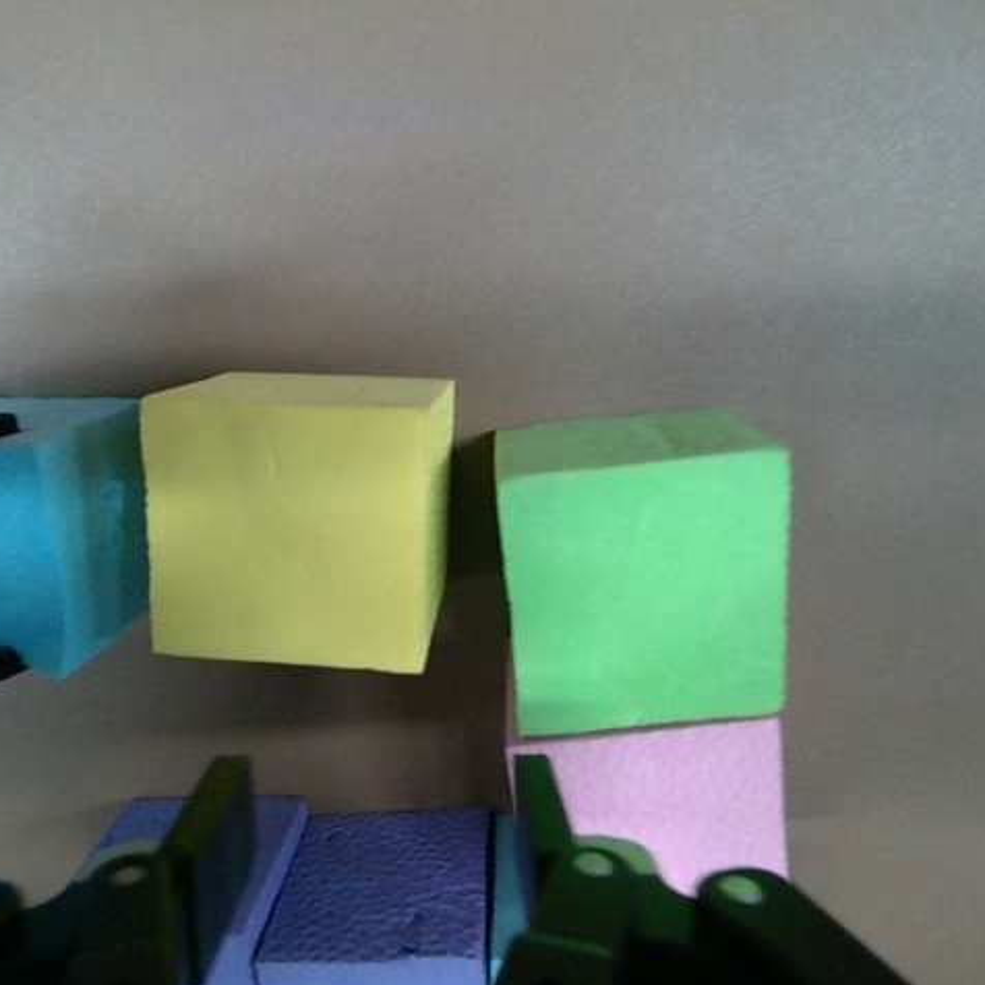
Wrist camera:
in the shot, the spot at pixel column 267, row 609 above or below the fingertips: above
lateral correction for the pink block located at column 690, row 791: 6.8 cm to the right
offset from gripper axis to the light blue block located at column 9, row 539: 8.7 cm to the left; 4.8 cm up
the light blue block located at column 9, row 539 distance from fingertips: 10.3 cm
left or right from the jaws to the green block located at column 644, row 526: right
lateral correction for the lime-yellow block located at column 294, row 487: left
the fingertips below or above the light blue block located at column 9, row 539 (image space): below
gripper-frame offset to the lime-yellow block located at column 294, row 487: 1.9 cm to the left; 6.1 cm up; 1.4 cm forward
